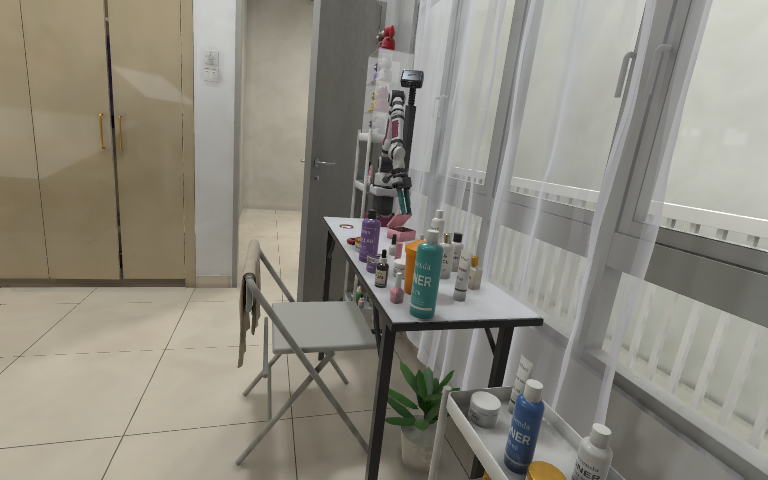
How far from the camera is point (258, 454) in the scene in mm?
1364

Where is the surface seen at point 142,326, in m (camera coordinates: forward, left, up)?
(2.130, 1.358, -0.486)

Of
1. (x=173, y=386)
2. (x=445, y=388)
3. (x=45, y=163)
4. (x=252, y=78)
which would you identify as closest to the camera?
(x=445, y=388)

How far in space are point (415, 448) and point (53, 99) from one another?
8.918ft

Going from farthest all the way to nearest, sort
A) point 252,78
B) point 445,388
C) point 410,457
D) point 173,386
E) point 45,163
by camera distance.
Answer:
point 252,78, point 45,163, point 173,386, point 410,457, point 445,388

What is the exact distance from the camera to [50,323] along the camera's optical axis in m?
2.057

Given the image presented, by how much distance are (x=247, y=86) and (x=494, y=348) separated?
5.425 meters

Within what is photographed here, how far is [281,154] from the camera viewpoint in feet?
18.749

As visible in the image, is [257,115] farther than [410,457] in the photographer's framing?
Yes

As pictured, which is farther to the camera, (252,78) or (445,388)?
(252,78)

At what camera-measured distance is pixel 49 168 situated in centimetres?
229.9

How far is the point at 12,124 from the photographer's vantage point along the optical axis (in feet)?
7.211

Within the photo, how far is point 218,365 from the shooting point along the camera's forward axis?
1854mm

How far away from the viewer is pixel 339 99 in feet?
7.219

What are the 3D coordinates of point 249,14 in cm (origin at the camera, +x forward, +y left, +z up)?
(514.1, 182.5, 306.0)

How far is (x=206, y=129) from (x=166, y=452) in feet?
6.274

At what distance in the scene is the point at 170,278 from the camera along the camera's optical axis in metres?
2.657

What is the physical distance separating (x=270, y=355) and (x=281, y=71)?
15.290ft

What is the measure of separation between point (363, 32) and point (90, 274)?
2371 mm

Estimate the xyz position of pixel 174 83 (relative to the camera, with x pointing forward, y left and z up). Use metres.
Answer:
(2.369, 1.310, 0.978)

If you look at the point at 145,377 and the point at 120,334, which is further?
the point at 120,334

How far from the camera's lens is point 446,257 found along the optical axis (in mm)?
1129

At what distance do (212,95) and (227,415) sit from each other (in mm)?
1937
